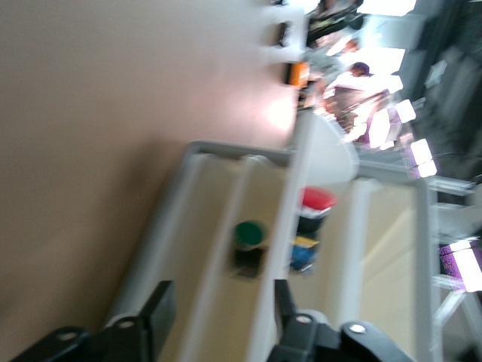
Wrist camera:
Aligning the claw with the button near (315, 202) in the gripper frame takes 81 mm to the right and 33 mm up.
Along the gripper's pointing direction, the button near (315, 202) lies ahead of the fingertips by 129 mm.
Laterally, the drawer near (211, 226) lies away from the gripper tips by 34 mm to the left.
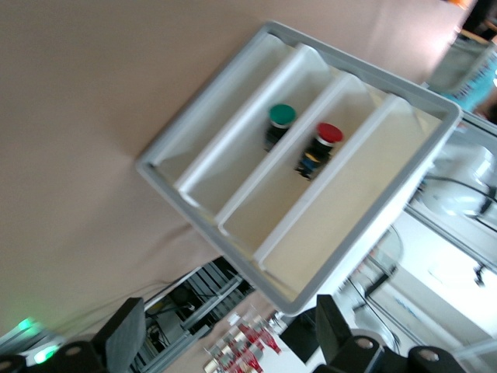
Aligning the claw with the green-capped button near (276, 126) in the gripper frame takes 46 mm to the right and 127 mm up.
Along the gripper's pointing direction, the green-capped button near (276, 126) lies ahead of the fingertips by 265 mm.
